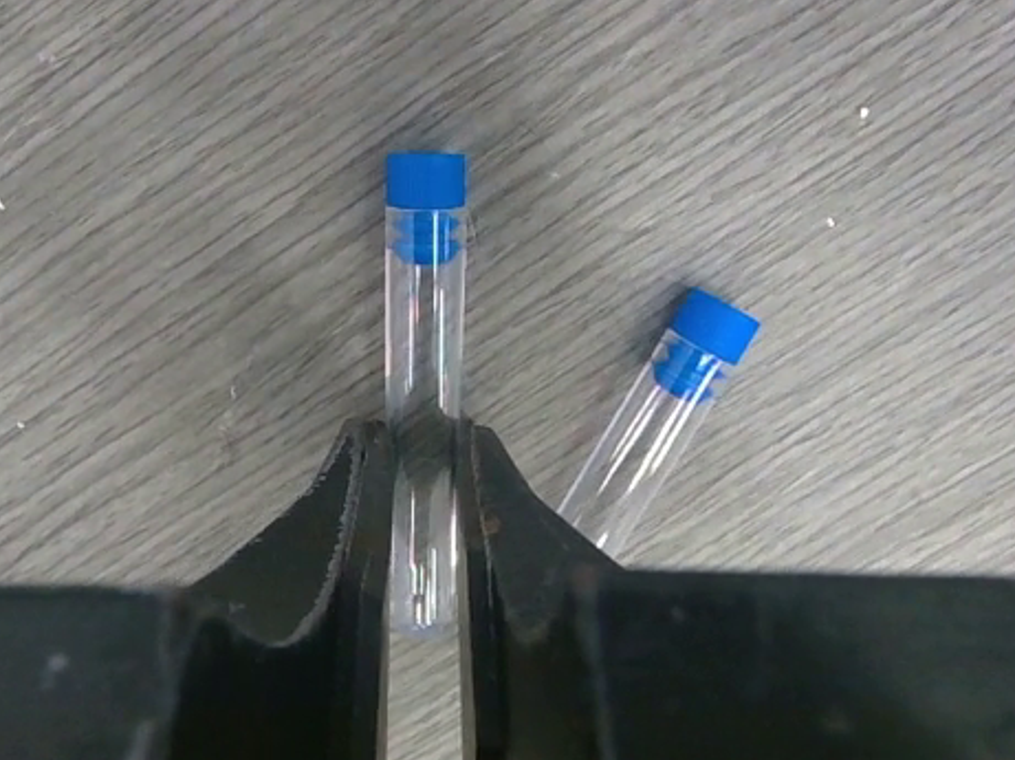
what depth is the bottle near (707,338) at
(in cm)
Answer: 13.9 centimeters
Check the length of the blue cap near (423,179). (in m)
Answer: 0.012 meters
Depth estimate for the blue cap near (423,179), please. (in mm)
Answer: 130 millimeters
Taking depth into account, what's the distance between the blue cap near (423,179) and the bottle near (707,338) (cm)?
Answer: 5.2 centimeters
